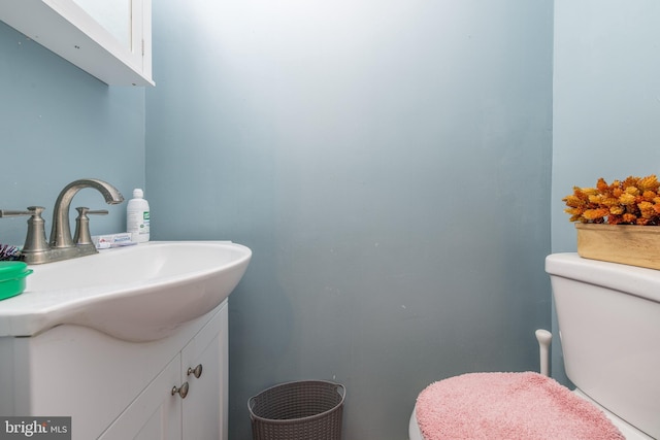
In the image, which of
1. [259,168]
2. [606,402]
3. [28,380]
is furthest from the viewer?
[259,168]

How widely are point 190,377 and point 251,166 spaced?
2.34ft

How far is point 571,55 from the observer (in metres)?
1.15

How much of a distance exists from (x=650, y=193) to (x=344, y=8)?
3.57 feet

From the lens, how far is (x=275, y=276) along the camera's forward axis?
1.15 m

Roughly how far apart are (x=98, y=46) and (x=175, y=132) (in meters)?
0.41

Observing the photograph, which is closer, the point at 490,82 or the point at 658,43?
the point at 658,43

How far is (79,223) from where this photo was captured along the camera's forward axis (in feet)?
2.45

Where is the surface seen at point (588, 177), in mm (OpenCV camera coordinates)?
(923, -151, 1080)

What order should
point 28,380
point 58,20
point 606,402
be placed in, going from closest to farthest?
1. point 28,380
2. point 58,20
3. point 606,402

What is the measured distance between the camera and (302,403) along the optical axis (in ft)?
3.76

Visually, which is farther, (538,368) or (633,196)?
(538,368)

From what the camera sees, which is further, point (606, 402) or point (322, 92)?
point (322, 92)

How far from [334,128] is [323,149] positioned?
93 millimetres

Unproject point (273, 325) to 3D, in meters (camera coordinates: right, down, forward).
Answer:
(-0.21, 0.40, 1.15)

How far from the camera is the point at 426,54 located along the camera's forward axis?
117cm

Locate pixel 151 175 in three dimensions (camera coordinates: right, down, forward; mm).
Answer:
(-661, -164, 1116)

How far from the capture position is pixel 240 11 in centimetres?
110

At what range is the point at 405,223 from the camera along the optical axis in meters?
1.17

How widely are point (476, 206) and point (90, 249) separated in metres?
1.26

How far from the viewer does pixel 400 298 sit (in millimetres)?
1173

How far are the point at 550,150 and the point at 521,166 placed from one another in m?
0.14

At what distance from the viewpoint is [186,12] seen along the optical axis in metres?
1.09
